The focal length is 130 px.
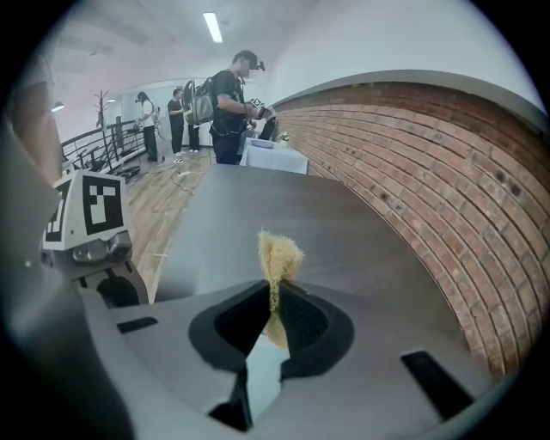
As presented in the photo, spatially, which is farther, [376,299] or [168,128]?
[168,128]

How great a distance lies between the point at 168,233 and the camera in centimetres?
104.3

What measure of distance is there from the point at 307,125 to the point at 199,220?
147.5 centimetres

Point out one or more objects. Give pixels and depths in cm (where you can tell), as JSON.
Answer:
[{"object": "brick wall", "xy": [412, 172]}, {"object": "scrubber", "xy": [280, 256], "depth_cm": 11.4}]

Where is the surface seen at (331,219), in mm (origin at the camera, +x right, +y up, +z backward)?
(190, -7, -411)

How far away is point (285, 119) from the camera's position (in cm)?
185.6

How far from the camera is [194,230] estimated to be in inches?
10.41

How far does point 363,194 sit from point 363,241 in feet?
1.354

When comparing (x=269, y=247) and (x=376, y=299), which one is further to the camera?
(x=376, y=299)

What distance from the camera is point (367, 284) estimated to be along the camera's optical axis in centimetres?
24.0

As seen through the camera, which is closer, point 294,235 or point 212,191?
point 294,235

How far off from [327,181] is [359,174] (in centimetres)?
19.8

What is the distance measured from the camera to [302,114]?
130.8 cm

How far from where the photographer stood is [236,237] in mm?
278

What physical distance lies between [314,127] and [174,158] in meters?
3.149

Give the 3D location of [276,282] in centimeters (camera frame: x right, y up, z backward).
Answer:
(0.2, -5.6, -10.6)

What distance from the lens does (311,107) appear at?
3.701ft

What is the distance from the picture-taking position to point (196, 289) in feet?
0.577
